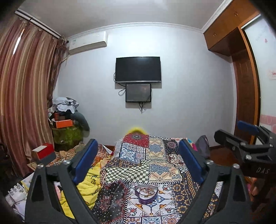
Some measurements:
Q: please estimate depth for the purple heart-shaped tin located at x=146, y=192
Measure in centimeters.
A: 34.7 centimeters
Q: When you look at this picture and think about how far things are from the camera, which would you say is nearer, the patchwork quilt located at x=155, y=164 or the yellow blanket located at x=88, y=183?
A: the yellow blanket
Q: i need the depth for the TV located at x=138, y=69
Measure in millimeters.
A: 1593 millimeters
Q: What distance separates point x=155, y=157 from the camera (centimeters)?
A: 79.8 centimeters
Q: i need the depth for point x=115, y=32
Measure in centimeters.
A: 161.8 centimeters
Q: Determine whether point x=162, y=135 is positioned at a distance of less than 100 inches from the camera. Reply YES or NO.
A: YES
